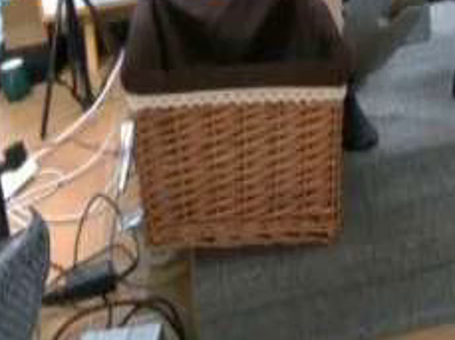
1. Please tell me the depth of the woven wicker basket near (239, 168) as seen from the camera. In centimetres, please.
92.1 centimetres.
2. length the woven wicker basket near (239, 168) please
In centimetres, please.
29.0 centimetres.
